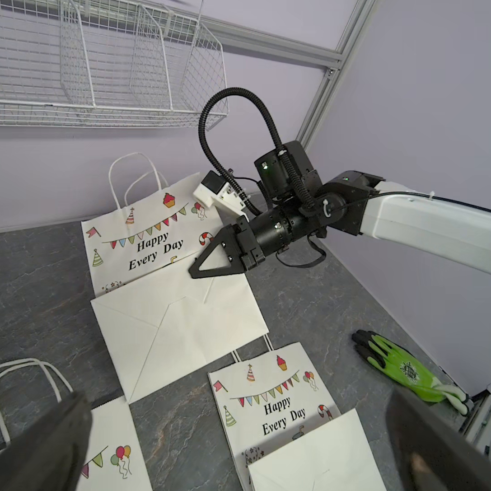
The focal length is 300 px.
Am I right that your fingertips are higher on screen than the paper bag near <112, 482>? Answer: yes
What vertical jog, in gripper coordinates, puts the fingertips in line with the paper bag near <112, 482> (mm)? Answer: down by 327 millimetres
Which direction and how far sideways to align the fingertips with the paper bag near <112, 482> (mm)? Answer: left by 144 millimetres
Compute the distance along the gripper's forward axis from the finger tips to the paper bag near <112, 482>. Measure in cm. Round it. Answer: 14 centimetres
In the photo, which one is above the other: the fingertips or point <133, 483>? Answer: the fingertips
